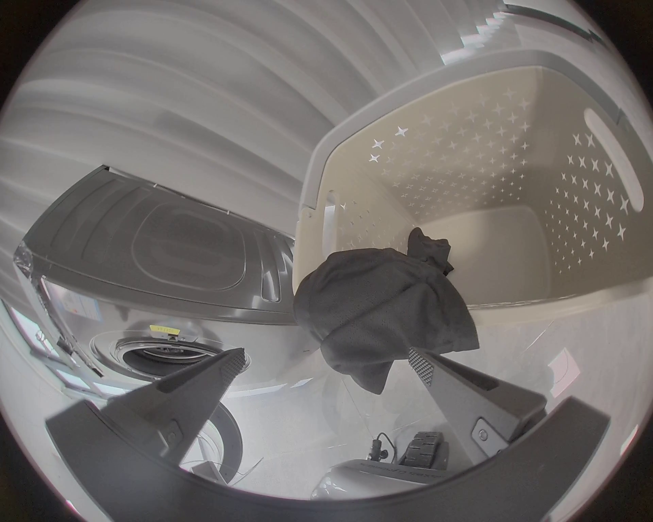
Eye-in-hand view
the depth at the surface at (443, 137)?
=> 194 millimeters
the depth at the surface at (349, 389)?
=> 470 millimeters
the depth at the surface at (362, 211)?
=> 300 millimeters
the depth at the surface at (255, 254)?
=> 471 millimeters
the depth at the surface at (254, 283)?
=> 390 millimeters
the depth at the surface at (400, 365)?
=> 394 millimeters
